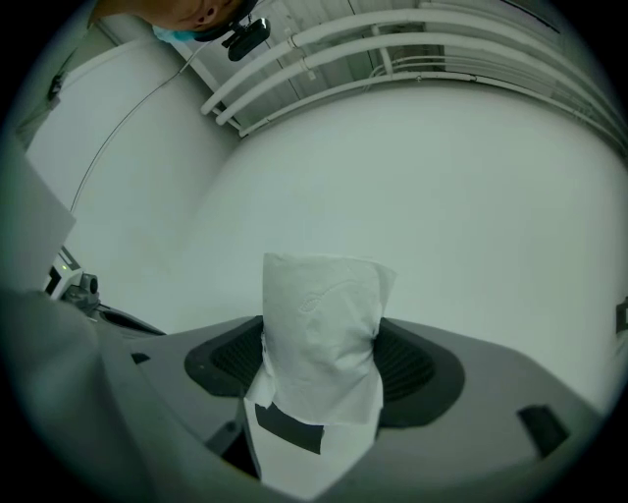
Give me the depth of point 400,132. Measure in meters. 0.413 meters
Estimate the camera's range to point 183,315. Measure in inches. 19.7 inches
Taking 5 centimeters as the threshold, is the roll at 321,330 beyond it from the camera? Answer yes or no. yes
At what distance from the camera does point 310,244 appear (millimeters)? 372 millimeters
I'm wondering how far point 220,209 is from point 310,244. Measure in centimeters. 62.3 centimeters
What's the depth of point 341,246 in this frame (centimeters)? 33.4 centimeters
